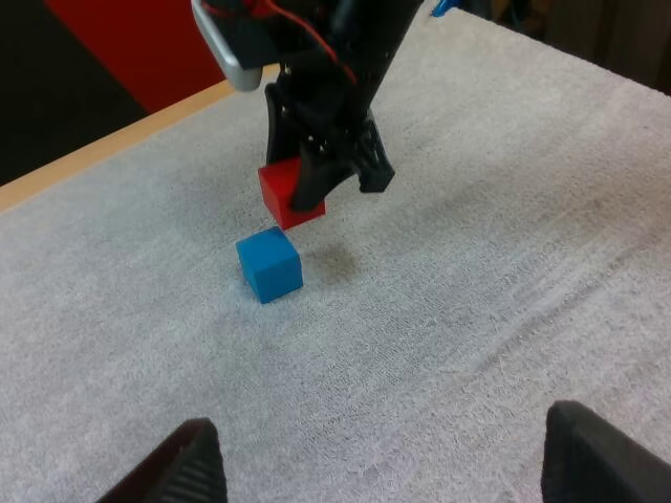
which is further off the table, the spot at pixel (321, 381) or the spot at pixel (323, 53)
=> The spot at pixel (323, 53) is higher.
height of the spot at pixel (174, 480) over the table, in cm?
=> It's 31.2 centimetres up.
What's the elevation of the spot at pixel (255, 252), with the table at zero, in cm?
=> Its height is 4.1 centimetres.
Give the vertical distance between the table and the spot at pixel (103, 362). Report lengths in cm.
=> Its height is 0.0 centimetres.
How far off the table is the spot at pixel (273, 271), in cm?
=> It's 3.4 centimetres up.
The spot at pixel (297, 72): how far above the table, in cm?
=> It's 18.2 centimetres up.
